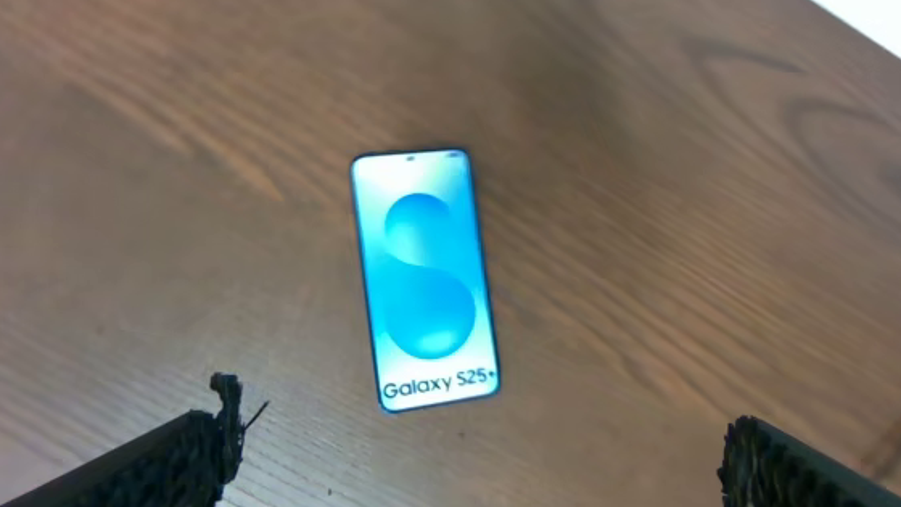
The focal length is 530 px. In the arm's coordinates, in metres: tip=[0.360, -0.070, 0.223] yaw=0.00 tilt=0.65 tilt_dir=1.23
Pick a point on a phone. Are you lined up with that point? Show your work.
Phone: at (427, 285)
Where the gripper would land if lowered vertically: (381, 369)
Gap right in the picture ≈ 0.025 m
Gap up in the picture ≈ 0.051 m
Picture right, in the arm's axes = (cos(yaw), sin(yaw)) = (cos(0.00), sin(0.00)) = (1.000, 0.000)
Picture up, in the arm's axes = (-sin(yaw), cos(yaw)) = (0.000, 1.000)
Move = gap right × picture right + gap up × picture up = 0.025 × (1.000, 0.000) + 0.051 × (0.000, 1.000) = (0.025, 0.051) m
Target = tip + move = (0.360, -0.070) + (0.025, 0.051) = (0.385, -0.019) m
Distance to move = √(0.025² + 0.051²) = 0.057 m
Lined up (within 0.02 m)? 0.057 ≥ 0.02, so no
